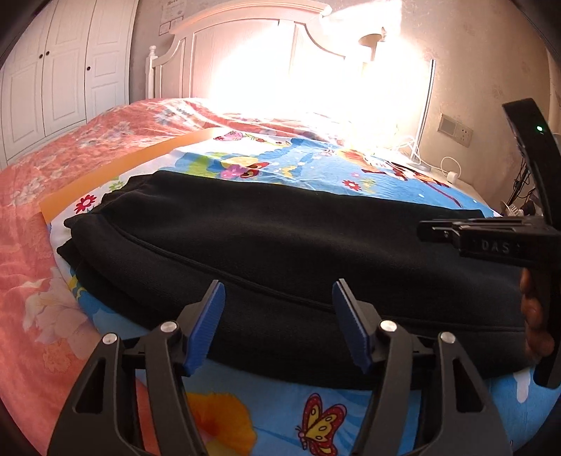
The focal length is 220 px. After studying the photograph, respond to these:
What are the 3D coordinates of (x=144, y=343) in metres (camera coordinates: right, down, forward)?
(-0.049, 0.041, 0.060)

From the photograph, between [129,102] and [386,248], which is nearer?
[386,248]

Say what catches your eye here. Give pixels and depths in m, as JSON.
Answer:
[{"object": "cartoon sheet", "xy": [315, 168], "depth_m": 0.397}]

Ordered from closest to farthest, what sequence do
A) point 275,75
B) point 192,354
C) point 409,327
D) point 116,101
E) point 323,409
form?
point 192,354 < point 323,409 < point 409,327 < point 275,75 < point 116,101

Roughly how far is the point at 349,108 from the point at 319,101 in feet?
0.442

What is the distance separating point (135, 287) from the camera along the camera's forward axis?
12.7cm

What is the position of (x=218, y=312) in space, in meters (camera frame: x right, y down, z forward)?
(-0.031, 0.042, 0.102)

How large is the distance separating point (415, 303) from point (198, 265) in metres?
0.171

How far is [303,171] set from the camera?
1.266 feet

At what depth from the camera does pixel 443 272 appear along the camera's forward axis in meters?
0.153

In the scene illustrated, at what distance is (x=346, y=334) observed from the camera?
8.7 cm

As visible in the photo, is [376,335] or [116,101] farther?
[116,101]

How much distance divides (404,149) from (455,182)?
261 mm

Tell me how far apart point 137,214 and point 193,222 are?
0.064 metres

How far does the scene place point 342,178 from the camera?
358 mm

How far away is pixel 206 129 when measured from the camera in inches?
23.72

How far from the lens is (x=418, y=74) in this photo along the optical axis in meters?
0.567

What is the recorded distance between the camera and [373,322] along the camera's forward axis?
7.7 centimetres
